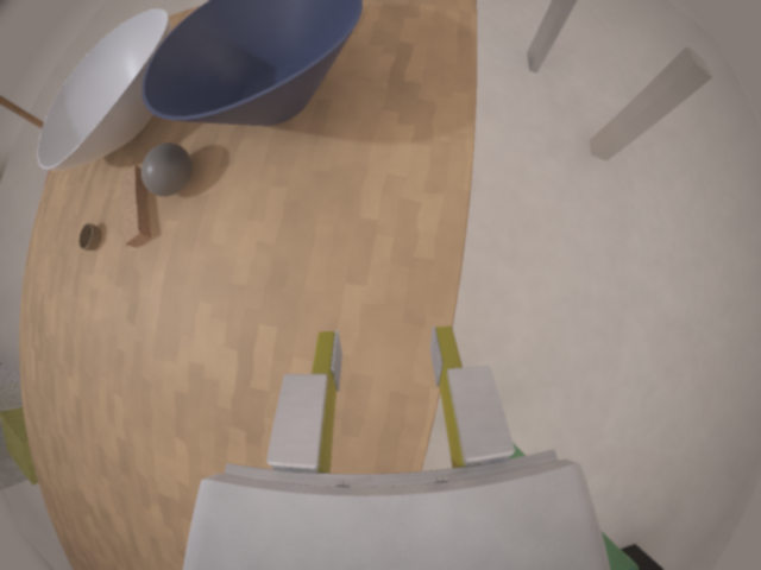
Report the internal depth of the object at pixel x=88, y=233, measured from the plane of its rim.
16 mm
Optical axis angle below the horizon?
84°
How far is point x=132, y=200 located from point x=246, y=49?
210 mm
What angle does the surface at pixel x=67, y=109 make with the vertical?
28°
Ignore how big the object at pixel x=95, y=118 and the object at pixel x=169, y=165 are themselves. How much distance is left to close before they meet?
60 mm
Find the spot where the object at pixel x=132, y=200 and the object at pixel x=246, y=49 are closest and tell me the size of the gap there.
113 mm
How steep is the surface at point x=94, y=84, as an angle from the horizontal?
54°
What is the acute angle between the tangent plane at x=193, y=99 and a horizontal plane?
60°
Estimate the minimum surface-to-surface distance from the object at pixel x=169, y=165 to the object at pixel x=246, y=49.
40 mm
